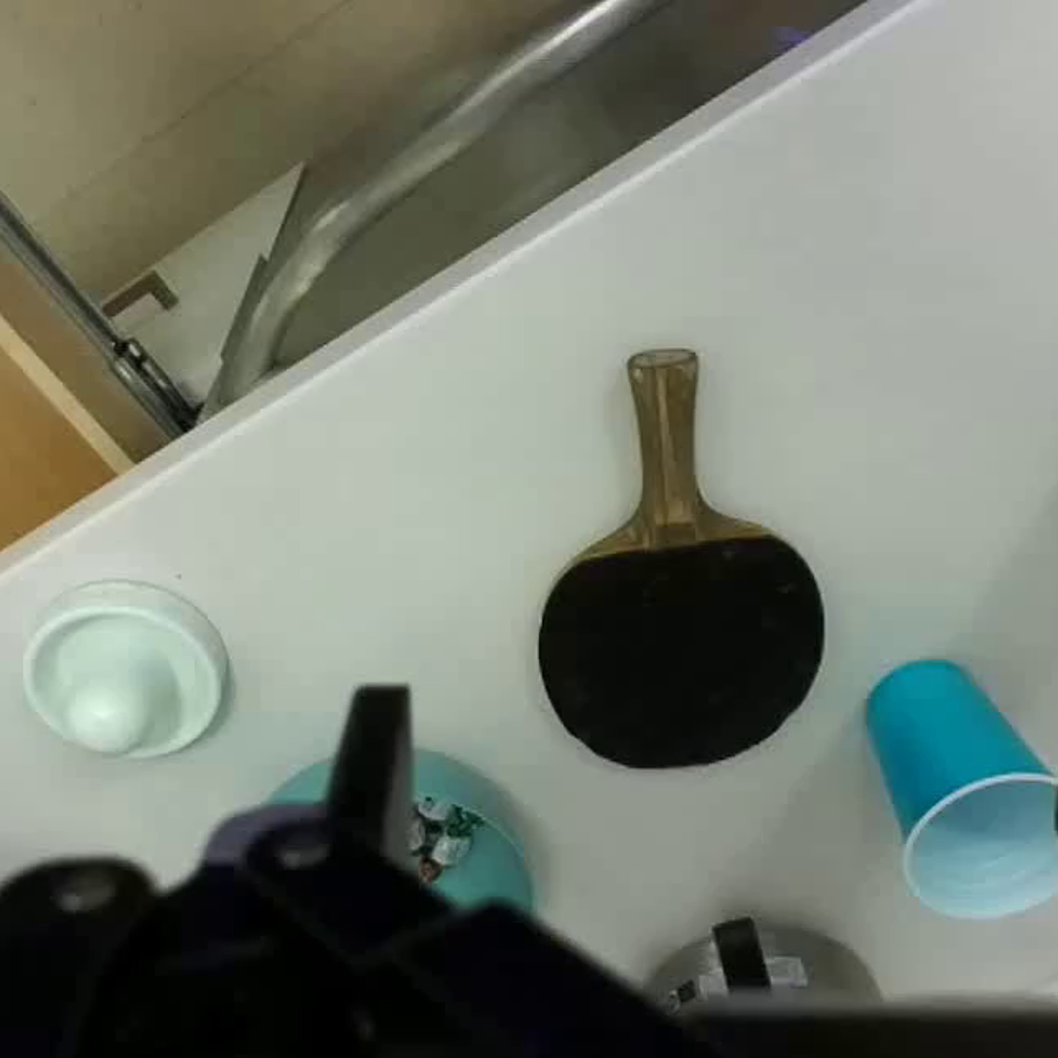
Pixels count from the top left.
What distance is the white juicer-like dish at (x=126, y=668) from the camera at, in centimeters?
61 centimeters
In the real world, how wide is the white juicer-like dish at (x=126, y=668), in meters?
0.10 meters
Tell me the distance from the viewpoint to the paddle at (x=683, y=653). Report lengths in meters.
0.66 meters
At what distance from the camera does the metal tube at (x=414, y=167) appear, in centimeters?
61 centimeters
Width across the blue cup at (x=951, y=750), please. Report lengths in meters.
0.08 meters
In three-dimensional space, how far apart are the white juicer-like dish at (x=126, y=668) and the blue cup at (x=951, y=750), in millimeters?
423 millimeters
